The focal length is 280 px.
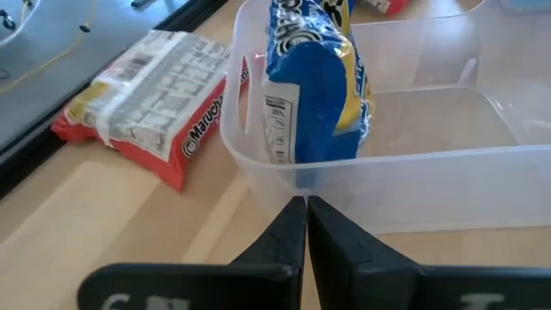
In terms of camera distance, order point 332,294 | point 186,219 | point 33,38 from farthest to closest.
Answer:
point 33,38 > point 186,219 > point 332,294

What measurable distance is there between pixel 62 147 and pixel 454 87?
32.4 centimetres

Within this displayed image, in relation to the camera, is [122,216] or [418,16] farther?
[418,16]

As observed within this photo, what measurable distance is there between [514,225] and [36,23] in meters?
3.057

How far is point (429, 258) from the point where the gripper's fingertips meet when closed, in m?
0.092

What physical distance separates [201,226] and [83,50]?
227.9 cm

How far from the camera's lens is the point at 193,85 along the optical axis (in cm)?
21.0

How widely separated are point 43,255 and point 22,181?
0.069 meters

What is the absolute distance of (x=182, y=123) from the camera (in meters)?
0.190

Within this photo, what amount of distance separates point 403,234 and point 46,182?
0.810 ft

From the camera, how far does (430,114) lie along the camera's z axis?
0.710 ft

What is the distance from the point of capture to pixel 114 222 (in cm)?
17.9

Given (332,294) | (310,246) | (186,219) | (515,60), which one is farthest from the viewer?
(515,60)

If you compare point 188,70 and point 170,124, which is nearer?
point 170,124

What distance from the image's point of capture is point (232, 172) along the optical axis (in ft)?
0.646

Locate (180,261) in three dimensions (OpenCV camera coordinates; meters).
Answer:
(-0.057, 0.060, 0.161)

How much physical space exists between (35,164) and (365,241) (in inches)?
9.65

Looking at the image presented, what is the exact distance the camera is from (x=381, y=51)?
0.242m

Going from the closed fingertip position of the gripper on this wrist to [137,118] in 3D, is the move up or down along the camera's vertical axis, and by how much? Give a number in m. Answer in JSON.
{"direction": "up", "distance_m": 0.047}

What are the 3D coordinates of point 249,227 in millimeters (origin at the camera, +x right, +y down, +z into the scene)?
(-18, 43, 171)

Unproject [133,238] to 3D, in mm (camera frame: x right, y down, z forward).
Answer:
(-90, 50, 172)

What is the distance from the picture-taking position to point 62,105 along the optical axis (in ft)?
0.735

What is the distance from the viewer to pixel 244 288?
0.116 ft

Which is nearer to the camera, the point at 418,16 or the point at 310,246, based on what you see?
the point at 310,246

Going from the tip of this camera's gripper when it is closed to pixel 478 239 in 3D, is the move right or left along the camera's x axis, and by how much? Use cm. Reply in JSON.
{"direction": "right", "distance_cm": 10.4}

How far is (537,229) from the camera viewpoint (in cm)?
15.8

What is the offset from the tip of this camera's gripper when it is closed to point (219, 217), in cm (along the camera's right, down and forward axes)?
(-4.7, 1.8, 6.7)
